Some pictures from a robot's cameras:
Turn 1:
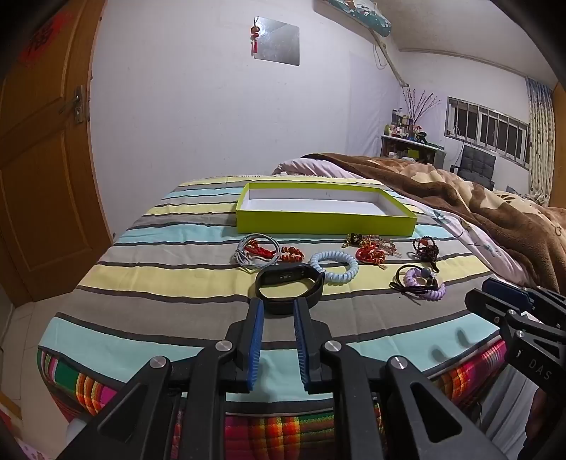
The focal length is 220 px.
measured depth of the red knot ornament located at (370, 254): 0.254 meters
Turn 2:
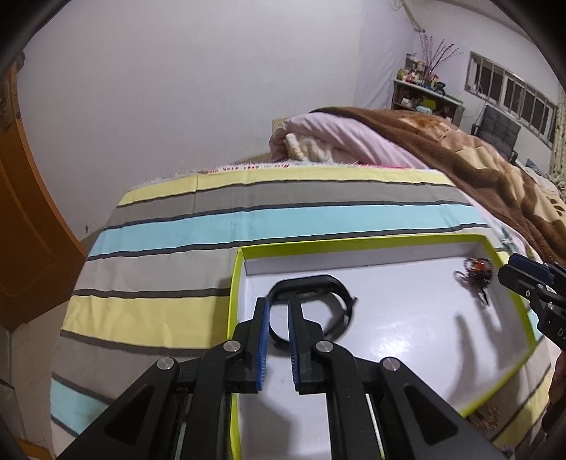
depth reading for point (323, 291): 0.157 meters
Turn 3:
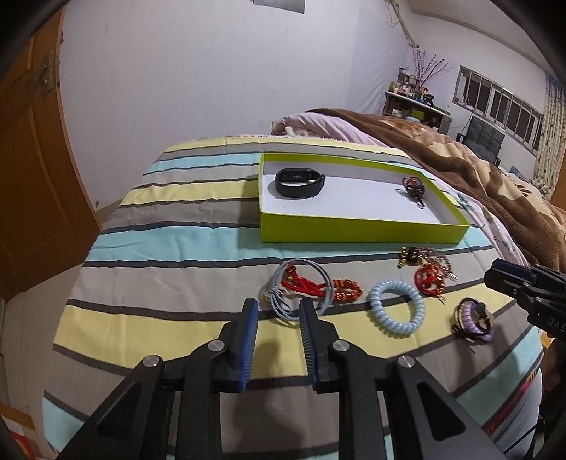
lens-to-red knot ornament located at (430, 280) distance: 0.177 meters
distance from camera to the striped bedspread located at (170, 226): 0.215 meters
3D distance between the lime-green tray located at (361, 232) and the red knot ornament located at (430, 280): 0.088 meters
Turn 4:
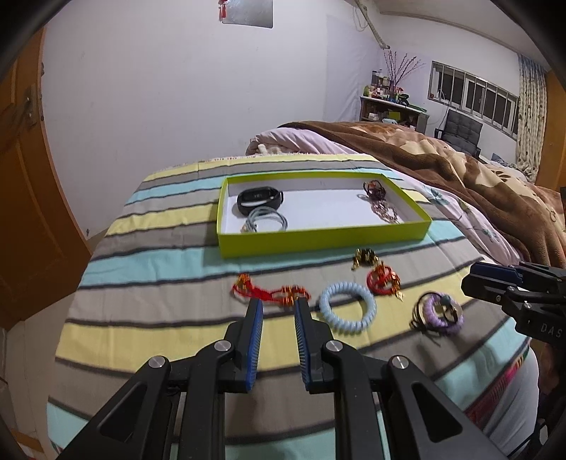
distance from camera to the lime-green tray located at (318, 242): 0.236 meters
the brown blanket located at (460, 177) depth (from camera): 0.589 meters
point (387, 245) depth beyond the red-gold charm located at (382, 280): 0.052 meters
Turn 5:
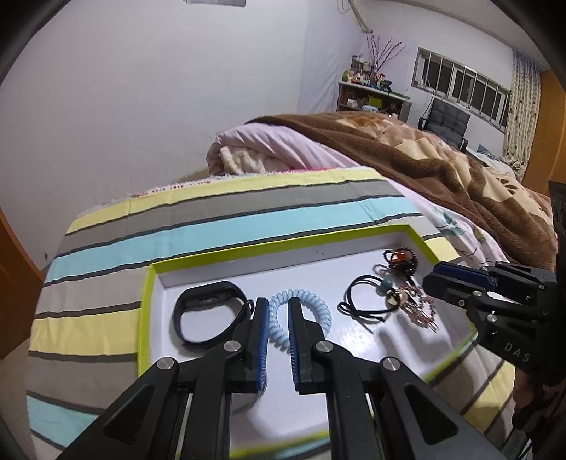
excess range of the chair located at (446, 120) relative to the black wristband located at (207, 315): 1.262 meters
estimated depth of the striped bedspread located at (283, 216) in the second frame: 0.234 meters
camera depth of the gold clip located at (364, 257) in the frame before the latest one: 0.230 meters
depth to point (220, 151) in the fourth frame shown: 1.283 meters
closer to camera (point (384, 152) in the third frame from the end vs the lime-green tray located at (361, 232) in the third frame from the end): the lime-green tray located at (361, 232) in the third frame from the end
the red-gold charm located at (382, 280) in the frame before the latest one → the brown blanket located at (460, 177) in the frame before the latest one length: 0.763 meters
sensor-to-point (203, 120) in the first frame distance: 1.115 meters
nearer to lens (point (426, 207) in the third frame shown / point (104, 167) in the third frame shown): point (426, 207) in the third frame shown
